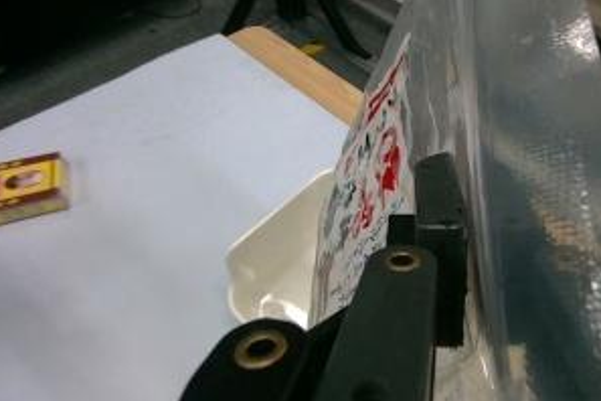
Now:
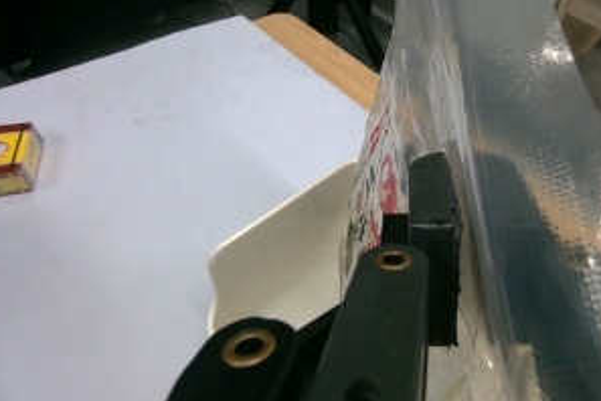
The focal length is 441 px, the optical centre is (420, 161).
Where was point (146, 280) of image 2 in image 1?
[174, 272]
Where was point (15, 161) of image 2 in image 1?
[53, 185]
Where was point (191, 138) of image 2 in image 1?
[191, 153]
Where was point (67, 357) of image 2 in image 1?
[125, 333]
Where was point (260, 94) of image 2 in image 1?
[244, 108]
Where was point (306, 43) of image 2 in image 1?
[280, 55]
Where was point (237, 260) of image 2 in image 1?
[247, 254]
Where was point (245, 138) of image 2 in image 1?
[237, 150]
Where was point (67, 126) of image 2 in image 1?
[86, 150]
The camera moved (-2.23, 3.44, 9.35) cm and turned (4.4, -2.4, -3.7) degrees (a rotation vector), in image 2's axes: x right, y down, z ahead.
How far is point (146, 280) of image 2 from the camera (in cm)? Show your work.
Same point in image 1: (174, 272)
Lens distortion: small
Without the rotation = (174, 272) rotated by (-4.4, 2.4, 3.7) degrees = (185, 290)
Parallax in x = 185 - 146 = 39 px
Pixels from centre = 185 - 420 = -235 px
Depth = (focal length * move right - pixels from centre * move ahead) / parallax = (441 * (-2.23) - (-235) * 9.35) / 39 = (-983.43 - (-2197.25)) / 39 = 1213.82 / 39 = 31.1 cm
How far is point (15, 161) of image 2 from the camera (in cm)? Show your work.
Same point in image 1: (53, 185)
Lens distortion: small
Without the rotation = (53, 185) rotated by (-4.4, 2.4, 3.7) degrees = (80, 195)
Parallax in x = 80 - 15 = 65 px
Pixels from centre = 80 - 420 = -340 px
Depth = (focal length * move right - pixels from centre * move ahead) / parallax = (441 * (-2.23) - (-340) * 9.35) / 65 = (-983.43 - (-3179)) / 65 = 2195.57 / 65 = 33.8 cm
